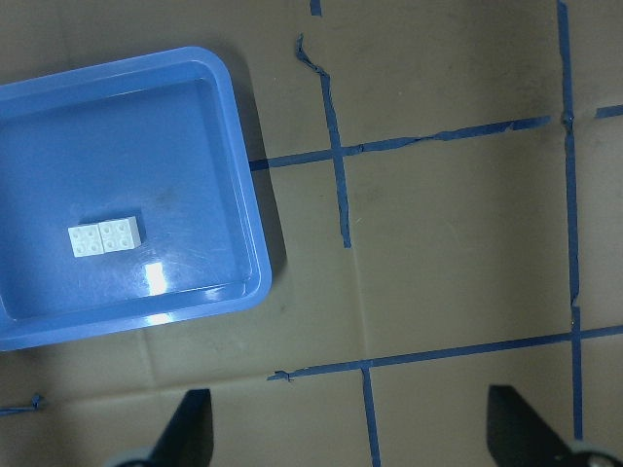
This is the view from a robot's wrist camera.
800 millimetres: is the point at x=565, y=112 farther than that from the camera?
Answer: no
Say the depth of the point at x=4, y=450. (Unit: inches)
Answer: 21.7
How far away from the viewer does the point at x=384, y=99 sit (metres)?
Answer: 0.459
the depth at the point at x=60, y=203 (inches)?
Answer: 19.2
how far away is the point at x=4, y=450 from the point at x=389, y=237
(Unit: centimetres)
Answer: 53.6
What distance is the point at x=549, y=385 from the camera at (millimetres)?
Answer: 518
